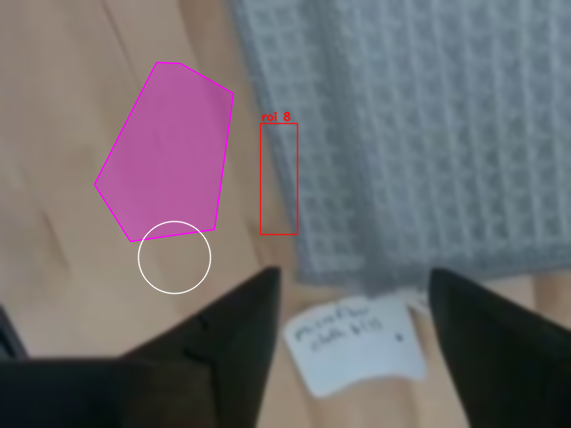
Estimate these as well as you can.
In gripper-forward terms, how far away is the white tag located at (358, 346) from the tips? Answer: 1.1 inches
